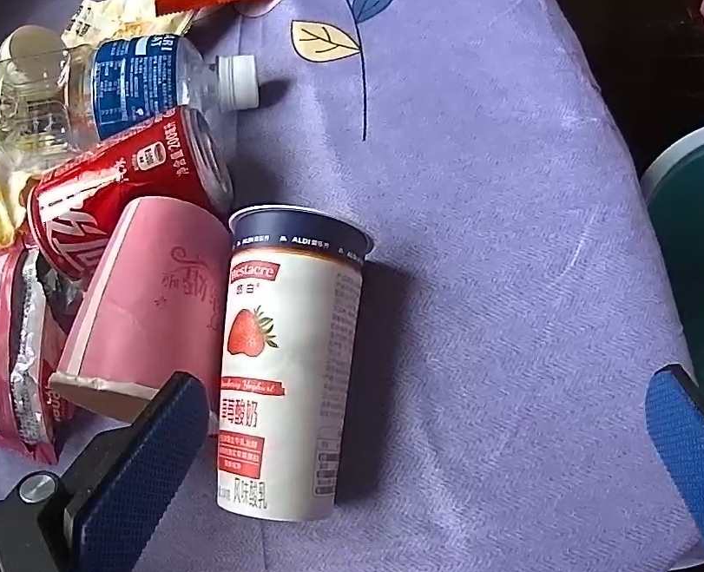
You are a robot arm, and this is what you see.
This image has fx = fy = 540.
Question: How far from the camera would you say the spot at pixel <558, 104> is in cm? Leave out the unit.
Answer: 23.7

Question: Ranking the spot at pixel <373, 449> and the spot at pixel <691, 437> by distance from the camera, which comes out farther?
Answer: spot at pixel <373, 449>

Question: Now find how far the spot at pixel <68, 456> is from the spot at pixel <562, 246>. Use cm. Leave out the unit.
Answer: 26.0

Question: Tell me how far into the scene the spot at pixel <595, 522> sits, measured from the camera. Use cm. Leave out the unit.
Answer: 17.2

Question: What depth does the camera see the spot at pixel <54, 125> at in cm? Leave out the unit.
Answer: 24.1

Question: What's the distance from my viewpoint to the spot at pixel <68, 456> in cm? Leave out the unit.
Answer: 23.9

Question: Estimate the camera's range to the spot at pixel <562, 246>. Use cm. Leave out the unit.
Answer: 21.2

